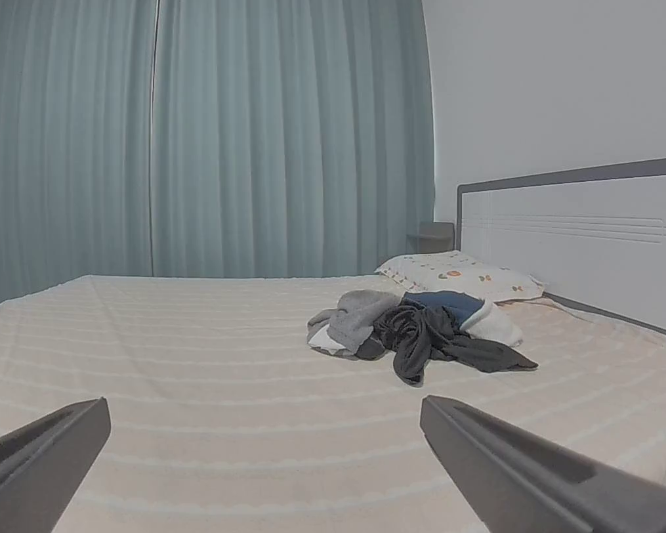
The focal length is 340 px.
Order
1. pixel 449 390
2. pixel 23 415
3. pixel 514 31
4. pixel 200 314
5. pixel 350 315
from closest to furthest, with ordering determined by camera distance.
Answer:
1. pixel 23 415
2. pixel 449 390
3. pixel 350 315
4. pixel 200 314
5. pixel 514 31

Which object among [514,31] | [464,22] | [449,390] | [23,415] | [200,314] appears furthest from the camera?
[464,22]

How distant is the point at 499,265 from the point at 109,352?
147.4 cm

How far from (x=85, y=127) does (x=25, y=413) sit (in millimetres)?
1863

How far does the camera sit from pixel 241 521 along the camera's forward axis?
0.303m

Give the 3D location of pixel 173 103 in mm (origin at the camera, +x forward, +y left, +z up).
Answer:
(1658, 884, 934)

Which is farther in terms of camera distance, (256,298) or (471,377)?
(256,298)

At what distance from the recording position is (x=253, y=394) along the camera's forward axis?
0.562m

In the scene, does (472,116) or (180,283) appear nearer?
(180,283)

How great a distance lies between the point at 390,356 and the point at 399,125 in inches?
64.74

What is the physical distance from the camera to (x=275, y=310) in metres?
1.086

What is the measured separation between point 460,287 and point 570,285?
0.380 metres

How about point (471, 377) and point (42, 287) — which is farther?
point (42, 287)

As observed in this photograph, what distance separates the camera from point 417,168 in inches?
81.08

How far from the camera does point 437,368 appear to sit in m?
0.696

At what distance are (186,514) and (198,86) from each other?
6.529 feet

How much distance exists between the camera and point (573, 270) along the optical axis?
3.447 feet

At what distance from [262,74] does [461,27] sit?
3.741 feet

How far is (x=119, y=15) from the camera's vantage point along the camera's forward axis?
148.1 cm

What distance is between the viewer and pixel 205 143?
173.6 centimetres

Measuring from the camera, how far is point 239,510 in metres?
0.316

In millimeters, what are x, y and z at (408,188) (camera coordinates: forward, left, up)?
(2075, -471, 469)

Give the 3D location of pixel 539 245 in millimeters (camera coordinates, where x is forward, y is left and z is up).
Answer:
(1215, -777, 68)
